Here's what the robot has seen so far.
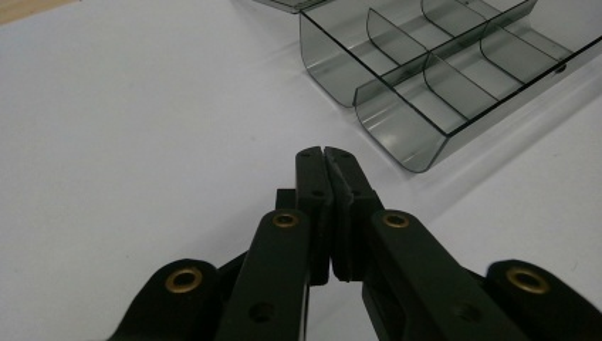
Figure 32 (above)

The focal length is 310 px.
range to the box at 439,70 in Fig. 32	20.1 cm
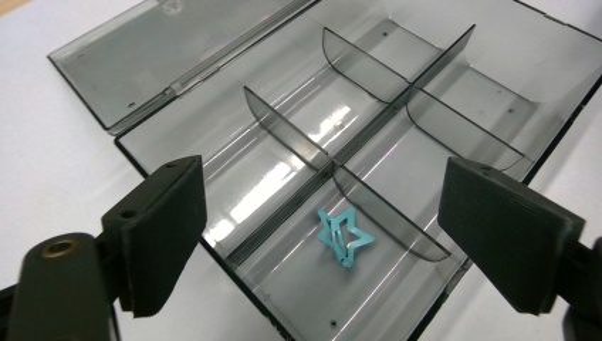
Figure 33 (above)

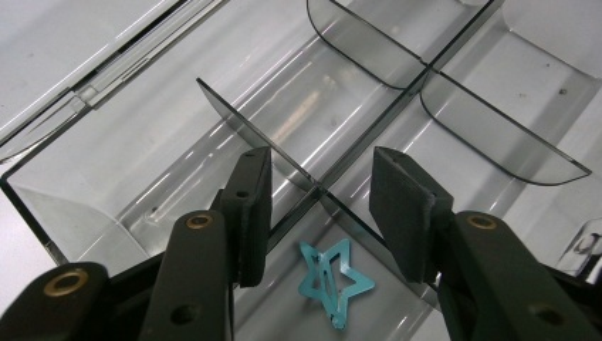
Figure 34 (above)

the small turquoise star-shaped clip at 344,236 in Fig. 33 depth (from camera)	14.4 cm
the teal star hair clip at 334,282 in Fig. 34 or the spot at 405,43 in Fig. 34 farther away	the spot at 405,43 in Fig. 34
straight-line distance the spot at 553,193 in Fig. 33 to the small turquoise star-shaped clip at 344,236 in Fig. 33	10.9 cm
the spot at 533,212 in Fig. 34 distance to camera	11.6 cm
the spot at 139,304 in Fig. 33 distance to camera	6.5 cm
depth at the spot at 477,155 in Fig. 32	19.0 cm
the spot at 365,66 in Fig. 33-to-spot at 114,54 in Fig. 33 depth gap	3.2 cm
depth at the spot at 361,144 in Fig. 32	19.5 cm
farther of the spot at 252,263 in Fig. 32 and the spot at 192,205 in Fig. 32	the spot at 192,205 in Fig. 32
